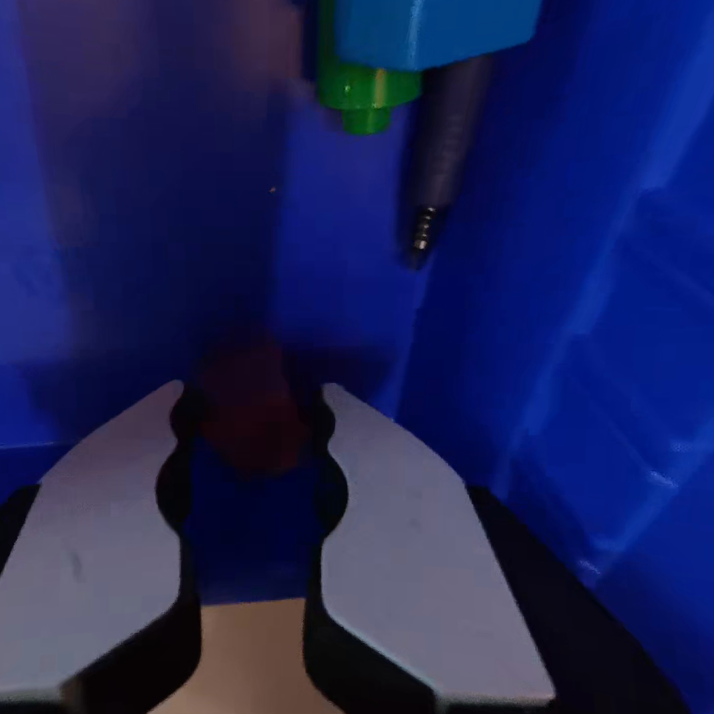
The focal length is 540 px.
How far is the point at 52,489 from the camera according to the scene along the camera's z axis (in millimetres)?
81

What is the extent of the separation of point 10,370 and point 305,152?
0.092 meters

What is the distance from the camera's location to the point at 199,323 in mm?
135

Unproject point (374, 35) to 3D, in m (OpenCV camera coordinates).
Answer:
(0.001, -0.041, 0.079)

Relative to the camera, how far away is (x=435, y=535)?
0.083m

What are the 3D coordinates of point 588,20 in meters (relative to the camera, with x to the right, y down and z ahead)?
(0.030, -0.045, 0.090)

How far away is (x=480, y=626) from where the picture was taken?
0.069m

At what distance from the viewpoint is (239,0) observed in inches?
3.95

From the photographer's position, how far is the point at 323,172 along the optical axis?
12.2 cm

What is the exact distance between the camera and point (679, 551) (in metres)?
0.082

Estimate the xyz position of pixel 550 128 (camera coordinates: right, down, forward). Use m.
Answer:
(0.029, -0.035, 0.099)

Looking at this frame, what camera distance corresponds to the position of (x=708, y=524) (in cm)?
7.8

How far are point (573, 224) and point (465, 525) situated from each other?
0.164ft

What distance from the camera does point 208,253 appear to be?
12.5cm
